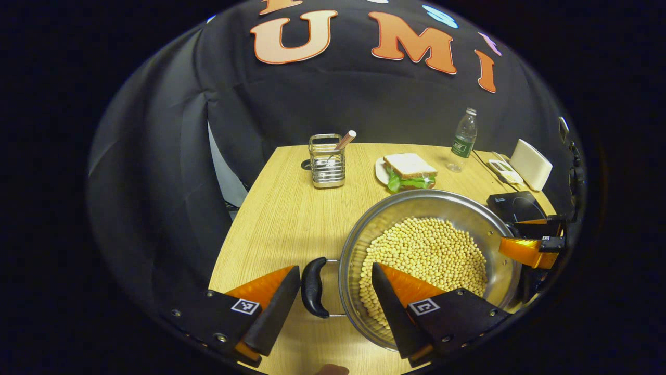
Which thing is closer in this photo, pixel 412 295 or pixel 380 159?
pixel 412 295

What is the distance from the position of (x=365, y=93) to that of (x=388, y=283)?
24.08 inches

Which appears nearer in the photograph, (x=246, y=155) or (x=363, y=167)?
(x=363, y=167)

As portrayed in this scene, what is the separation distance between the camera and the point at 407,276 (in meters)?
0.108

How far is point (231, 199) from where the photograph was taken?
0.616m

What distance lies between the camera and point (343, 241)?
0.809 feet

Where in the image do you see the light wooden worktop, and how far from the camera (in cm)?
(281,219), 28.1 cm

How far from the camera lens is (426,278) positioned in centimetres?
17.0

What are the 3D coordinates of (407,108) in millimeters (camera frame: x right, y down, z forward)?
(281, -354, 520)

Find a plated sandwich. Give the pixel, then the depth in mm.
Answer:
(408, 171), 333 mm

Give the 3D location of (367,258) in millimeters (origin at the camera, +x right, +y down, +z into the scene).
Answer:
(44, 101, 196)

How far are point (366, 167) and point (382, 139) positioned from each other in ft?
0.912

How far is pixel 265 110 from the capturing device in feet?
1.762

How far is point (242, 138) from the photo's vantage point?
0.559m

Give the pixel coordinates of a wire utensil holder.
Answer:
[327,162]

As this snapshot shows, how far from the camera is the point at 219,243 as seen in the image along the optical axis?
517 millimetres

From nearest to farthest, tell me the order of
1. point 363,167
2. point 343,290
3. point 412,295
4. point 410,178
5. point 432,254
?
point 412,295, point 343,290, point 432,254, point 410,178, point 363,167

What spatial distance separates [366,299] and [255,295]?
4.94 inches

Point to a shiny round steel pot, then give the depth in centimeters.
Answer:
(432, 260), 19.0 centimeters

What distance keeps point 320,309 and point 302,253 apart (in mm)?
124

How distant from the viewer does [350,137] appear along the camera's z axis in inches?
10.36
